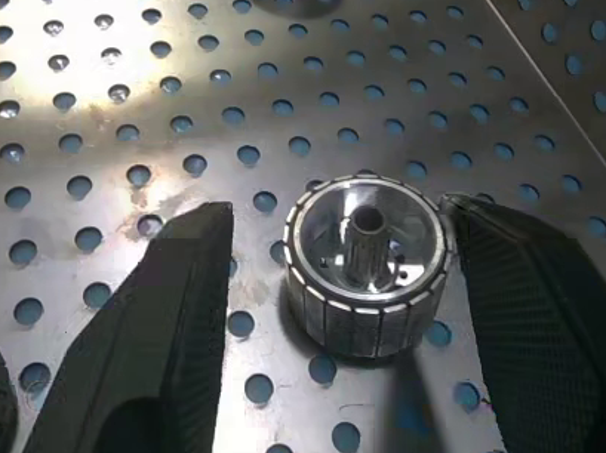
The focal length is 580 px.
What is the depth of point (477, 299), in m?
0.10
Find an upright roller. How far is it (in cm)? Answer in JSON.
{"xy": [368, 264], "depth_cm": 12.1}
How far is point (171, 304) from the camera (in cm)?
7.2
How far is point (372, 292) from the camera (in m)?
0.12
